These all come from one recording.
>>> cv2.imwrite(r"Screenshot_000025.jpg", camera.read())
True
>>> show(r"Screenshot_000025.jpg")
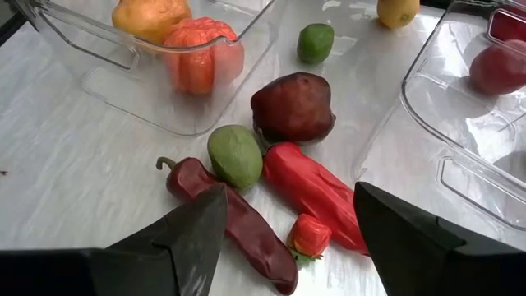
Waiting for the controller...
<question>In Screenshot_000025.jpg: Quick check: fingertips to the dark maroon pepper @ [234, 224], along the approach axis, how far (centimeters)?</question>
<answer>5.7 cm</answer>
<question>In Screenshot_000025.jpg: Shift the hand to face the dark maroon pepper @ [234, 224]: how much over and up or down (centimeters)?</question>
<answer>left by 3.2 cm, down by 5.6 cm</answer>
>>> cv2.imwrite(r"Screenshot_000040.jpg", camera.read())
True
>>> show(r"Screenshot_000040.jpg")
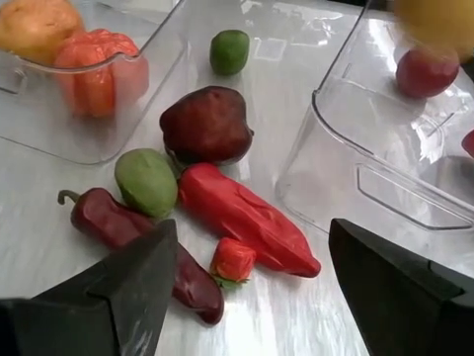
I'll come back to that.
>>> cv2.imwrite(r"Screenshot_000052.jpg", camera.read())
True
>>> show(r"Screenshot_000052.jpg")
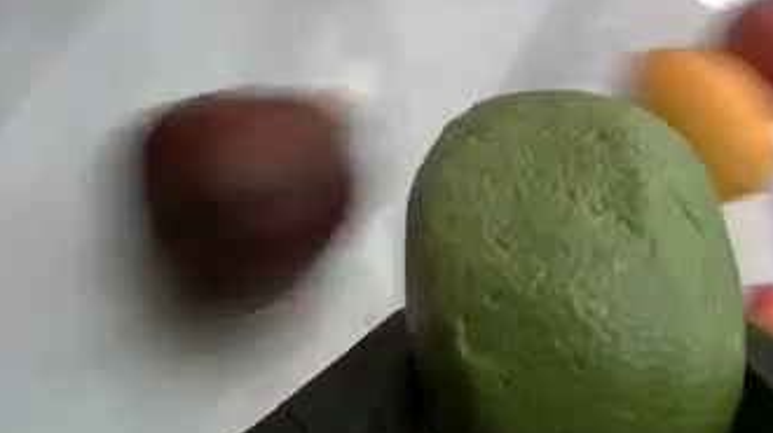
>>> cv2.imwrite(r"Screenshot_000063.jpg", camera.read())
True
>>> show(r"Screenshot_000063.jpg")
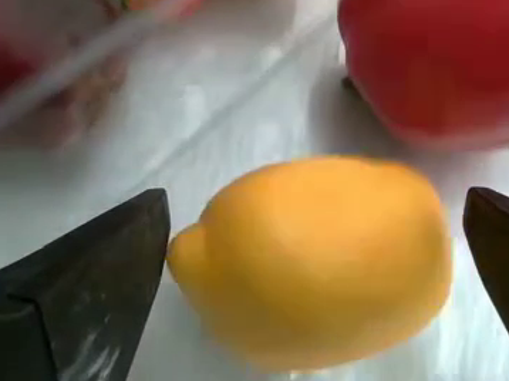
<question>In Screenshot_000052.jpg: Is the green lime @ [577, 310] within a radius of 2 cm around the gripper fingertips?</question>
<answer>no</answer>
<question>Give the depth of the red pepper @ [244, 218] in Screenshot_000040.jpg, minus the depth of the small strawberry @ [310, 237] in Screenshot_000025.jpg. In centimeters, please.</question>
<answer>4.4 cm</answer>
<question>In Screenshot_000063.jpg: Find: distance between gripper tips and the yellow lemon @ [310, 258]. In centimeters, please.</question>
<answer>1.8 cm</answer>
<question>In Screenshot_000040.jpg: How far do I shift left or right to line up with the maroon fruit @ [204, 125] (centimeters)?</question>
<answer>left by 2.5 cm</answer>
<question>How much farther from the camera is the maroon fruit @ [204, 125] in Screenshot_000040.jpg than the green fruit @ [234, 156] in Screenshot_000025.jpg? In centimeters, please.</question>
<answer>3.9 cm</answer>
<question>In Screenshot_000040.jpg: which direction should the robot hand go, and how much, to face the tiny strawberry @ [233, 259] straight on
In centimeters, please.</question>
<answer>left by 0.4 cm, down by 7.4 cm</answer>
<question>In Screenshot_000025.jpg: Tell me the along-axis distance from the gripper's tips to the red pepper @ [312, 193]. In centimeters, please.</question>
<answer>9.2 cm</answer>
